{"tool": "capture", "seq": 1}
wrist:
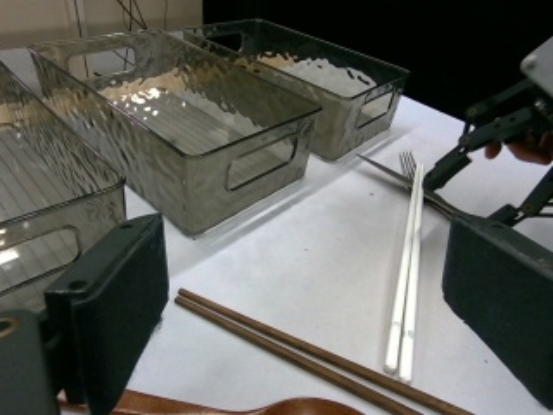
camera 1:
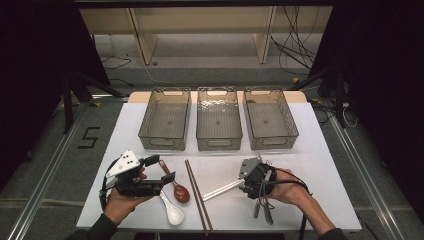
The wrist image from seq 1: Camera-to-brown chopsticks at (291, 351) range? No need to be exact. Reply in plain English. The brown chopsticks at (291, 351) sit 9 in from the camera.
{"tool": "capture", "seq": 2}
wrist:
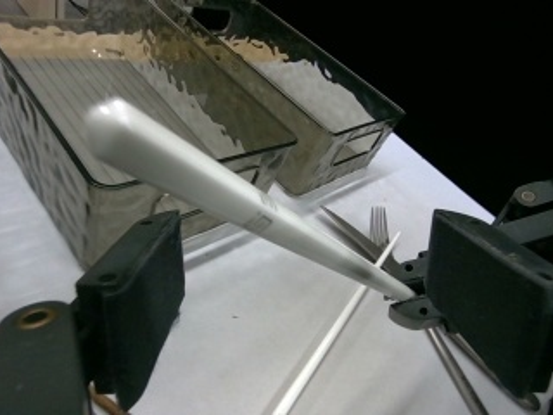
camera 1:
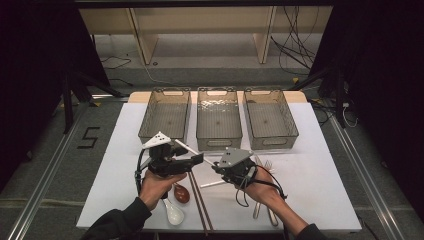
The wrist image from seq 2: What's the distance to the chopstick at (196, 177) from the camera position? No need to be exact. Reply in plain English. Relative to the camera, the chopstick at (196, 177) sits at a depth of 2 in.
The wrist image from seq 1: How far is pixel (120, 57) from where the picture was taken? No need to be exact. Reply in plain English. Pixel (120, 57) lies at roughly 17 in from the camera.
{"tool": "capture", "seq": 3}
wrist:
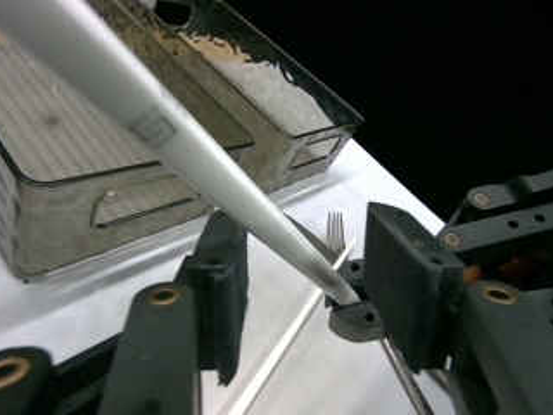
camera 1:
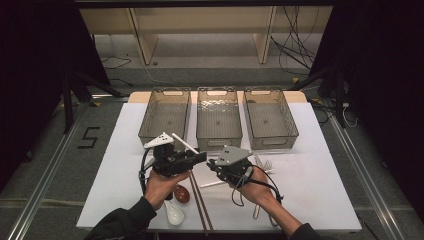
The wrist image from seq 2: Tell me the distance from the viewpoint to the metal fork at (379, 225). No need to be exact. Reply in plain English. The camera is separated from the metal fork at (379, 225) by 14 in.
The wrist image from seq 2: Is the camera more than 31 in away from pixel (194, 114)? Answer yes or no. no
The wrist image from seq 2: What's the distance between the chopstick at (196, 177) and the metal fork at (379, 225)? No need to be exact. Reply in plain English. As the crow flies, the chopstick at (196, 177) to the metal fork at (379, 225) is 12 in.
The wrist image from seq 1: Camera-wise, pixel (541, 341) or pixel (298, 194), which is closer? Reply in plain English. In the depth comparison of pixel (541, 341) and pixel (298, 194), the closer one is pixel (541, 341).
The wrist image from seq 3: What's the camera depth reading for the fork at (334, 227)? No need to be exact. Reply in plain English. The fork at (334, 227) is at a depth of 14 in.
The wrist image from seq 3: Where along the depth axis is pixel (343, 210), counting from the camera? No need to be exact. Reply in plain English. The distance from the camera to pixel (343, 210) is 16 in.
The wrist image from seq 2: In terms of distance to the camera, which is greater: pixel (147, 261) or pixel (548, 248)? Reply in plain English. From the camera's viewpoint, the farther of pixel (147, 261) and pixel (548, 248) is pixel (548, 248).
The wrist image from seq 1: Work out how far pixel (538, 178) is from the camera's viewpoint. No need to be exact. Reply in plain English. From where the picture was taken, pixel (538, 178) is about 18 in away.
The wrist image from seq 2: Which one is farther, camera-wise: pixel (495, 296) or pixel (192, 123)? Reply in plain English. As for pixel (495, 296) and pixel (192, 123), the farther away is pixel (192, 123).
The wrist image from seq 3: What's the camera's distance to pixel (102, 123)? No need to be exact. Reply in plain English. The camera is separated from pixel (102, 123) by 13 in.
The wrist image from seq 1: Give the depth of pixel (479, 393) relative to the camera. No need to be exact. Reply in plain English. The distance between the lens and pixel (479, 393) is 9 in.
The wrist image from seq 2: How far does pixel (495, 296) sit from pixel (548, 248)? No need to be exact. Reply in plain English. The segment joining pixel (548, 248) and pixel (495, 296) has a length of 4 in.
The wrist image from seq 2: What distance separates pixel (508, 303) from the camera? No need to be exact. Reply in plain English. The depth at pixel (508, 303) is 3 in.
